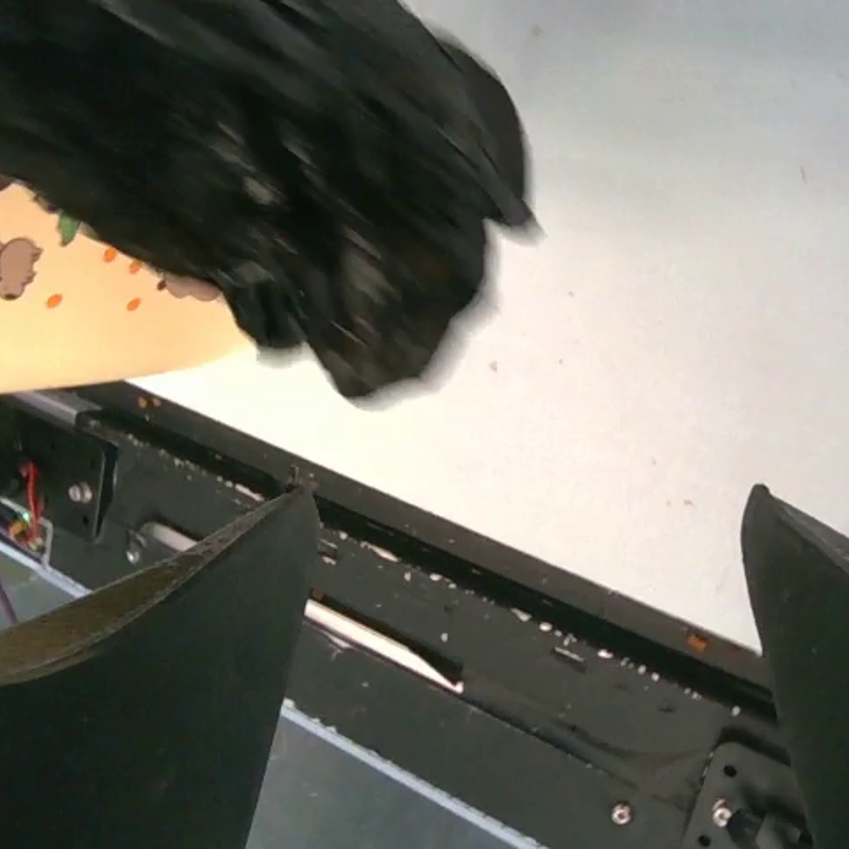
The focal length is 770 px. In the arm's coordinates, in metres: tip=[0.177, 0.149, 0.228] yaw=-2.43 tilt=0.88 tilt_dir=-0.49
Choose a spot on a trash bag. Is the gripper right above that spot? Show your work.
Trash bag: pixel (276, 140)
Spot straight below the gripper: (721, 422)
Error right in the image ≈ -0.034 m
Error up in the image ≈ 0.068 m
Image right, in the arm's axes = (cos(yaw), sin(yaw)) = (cos(-2.43), sin(-2.43)) = (-0.757, -0.653)
Image up, in the arm's axes = (-sin(yaw), cos(yaw)) = (0.653, -0.757)
Move = error right × image right + error up × image up = -0.034 × (-0.757, -0.653) + 0.068 × (0.653, -0.757) = (0.070, -0.029) m
New position = tip + move = (0.177, 0.149) + (0.070, -0.029) = (0.247, 0.120) m
Length of the move = √(0.070² + (-0.029)²) = 0.076 m
Lined up (within 0.02 m)? 0.076 ≥ 0.02, so no
